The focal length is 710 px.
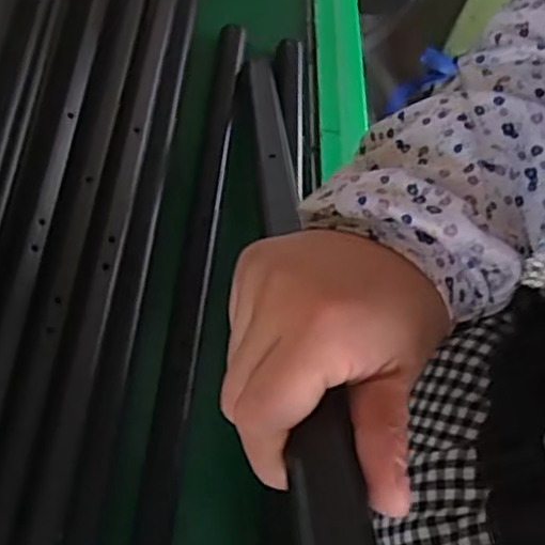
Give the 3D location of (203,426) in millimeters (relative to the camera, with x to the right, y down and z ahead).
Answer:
(-46, 101, 461)

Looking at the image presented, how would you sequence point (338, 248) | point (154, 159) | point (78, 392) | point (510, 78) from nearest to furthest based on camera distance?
point (338, 248) < point (510, 78) < point (78, 392) < point (154, 159)

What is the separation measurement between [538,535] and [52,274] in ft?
1.053

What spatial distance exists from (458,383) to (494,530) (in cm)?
7.6

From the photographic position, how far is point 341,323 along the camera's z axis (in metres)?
0.242

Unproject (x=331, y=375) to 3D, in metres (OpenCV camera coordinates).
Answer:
(0.019, 0.035, 0.244)

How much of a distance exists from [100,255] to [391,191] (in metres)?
0.249

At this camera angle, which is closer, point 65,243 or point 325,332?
point 325,332

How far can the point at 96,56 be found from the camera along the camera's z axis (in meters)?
0.576

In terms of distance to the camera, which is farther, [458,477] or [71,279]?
[71,279]

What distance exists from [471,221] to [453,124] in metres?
0.056

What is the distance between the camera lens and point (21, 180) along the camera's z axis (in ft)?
1.612

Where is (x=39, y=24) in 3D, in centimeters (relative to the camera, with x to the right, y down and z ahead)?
(-18.7, -19.9, 54.8)

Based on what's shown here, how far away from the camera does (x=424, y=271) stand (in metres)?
0.276

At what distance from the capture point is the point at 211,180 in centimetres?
53.5

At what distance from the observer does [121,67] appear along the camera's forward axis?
0.567 metres

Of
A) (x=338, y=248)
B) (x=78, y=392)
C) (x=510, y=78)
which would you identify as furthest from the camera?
(x=78, y=392)

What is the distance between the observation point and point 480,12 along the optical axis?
133.4 cm

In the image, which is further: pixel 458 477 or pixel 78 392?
pixel 78 392

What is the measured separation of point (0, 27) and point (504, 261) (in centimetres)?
43.2

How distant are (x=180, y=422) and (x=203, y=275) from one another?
105 mm

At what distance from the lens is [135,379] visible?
0.448m

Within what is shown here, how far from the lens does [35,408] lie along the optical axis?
418mm
